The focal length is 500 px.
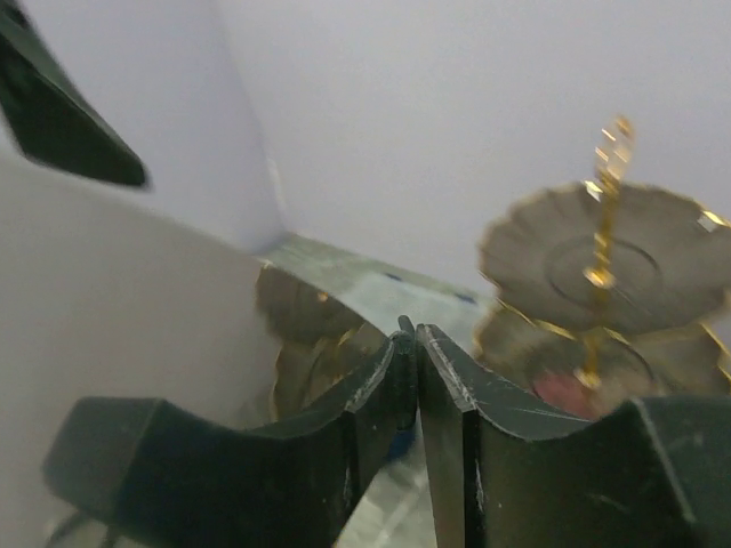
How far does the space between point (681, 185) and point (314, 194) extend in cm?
56.9

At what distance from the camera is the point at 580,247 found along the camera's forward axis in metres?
0.386

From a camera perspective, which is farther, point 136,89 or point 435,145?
point 136,89

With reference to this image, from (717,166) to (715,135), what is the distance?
29 mm

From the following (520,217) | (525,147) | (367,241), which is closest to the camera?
(520,217)

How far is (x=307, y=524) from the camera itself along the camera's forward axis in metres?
0.069

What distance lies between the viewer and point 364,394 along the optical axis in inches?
3.79

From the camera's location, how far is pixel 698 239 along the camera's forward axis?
13.62 inches

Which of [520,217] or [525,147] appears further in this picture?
[525,147]

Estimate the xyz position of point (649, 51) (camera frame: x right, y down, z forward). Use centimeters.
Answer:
(24.9, -19.5, 43.1)

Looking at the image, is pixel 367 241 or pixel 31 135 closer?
pixel 31 135

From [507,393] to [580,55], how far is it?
1.580ft

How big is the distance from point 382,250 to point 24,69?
660 millimetres

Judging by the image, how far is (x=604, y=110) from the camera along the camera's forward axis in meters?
0.482

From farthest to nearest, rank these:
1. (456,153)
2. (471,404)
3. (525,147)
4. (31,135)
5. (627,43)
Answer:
(456,153)
(525,147)
(627,43)
(31,135)
(471,404)

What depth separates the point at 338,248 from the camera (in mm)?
900

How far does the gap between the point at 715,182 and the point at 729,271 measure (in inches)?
7.22

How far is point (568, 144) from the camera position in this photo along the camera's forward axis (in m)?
0.526

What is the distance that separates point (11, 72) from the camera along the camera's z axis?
0.671 ft

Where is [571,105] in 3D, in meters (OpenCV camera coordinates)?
(0.209, -0.171, 0.501)

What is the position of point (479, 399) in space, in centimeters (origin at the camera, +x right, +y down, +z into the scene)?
(1.9, 2.1, 8.4)

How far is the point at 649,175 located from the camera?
48.8 centimetres

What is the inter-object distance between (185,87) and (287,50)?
16.9 centimetres
